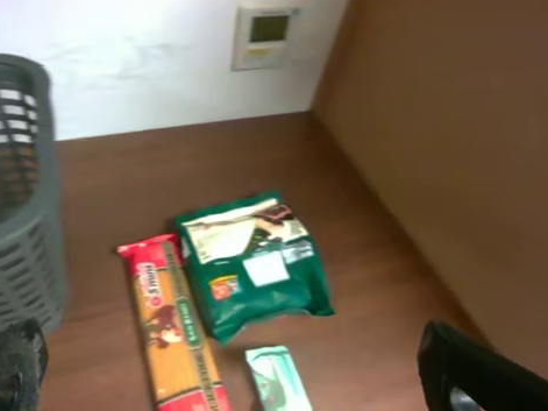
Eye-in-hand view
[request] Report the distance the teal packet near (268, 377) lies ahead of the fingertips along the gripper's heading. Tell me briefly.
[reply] About 27.0 cm, forward only.
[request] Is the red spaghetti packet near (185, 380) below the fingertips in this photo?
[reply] Yes.
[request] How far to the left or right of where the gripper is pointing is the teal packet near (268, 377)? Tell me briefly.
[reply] 4.3 cm to the right, roughly.
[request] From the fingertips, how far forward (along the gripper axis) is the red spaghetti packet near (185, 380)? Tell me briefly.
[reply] The red spaghetti packet near (185, 380) is 26.7 cm ahead.
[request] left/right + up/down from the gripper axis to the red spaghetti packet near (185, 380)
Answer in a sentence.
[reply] The gripper should go 6.2 cm to the left and 33.3 cm down.
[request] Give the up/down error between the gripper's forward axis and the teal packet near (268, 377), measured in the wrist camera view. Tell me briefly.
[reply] 33.1 cm down in the tool frame.
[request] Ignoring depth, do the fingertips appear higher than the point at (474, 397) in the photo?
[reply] Yes.
